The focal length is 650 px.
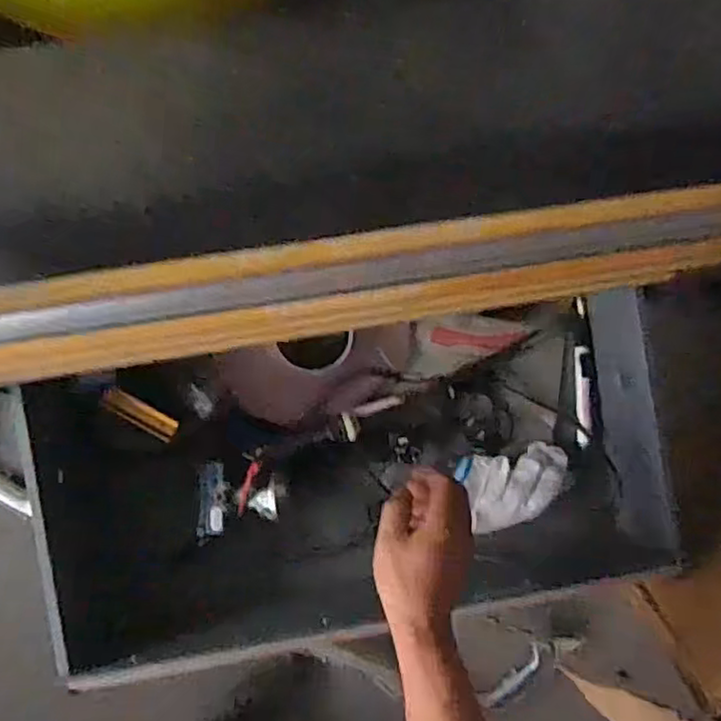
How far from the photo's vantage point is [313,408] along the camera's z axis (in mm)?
665

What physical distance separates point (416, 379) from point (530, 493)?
0.554 feet

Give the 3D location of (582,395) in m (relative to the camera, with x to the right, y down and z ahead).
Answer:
(0.242, 0.041, 0.696)

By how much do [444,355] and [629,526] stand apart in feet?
0.866

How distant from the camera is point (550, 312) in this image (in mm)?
698

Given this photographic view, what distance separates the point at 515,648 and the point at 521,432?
22.63 inches

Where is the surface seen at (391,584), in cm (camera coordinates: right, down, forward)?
(2.5, 17.2, 48.7)

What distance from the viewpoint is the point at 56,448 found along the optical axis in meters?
0.588

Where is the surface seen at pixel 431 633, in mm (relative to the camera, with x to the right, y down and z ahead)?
(53, 203, 470)

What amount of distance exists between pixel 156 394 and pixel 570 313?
0.439 metres

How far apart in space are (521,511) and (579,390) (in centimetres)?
14.6

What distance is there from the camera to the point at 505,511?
668 mm

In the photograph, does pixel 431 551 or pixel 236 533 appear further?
pixel 236 533

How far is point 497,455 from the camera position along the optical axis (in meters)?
0.683

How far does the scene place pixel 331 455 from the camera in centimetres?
66.5

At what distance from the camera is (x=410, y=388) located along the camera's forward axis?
0.665m

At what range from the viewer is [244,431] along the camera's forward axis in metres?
0.662

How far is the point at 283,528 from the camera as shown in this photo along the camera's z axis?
0.658m

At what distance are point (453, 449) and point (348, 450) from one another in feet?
0.364

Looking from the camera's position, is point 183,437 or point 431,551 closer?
point 431,551

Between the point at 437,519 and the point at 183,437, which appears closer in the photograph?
the point at 437,519
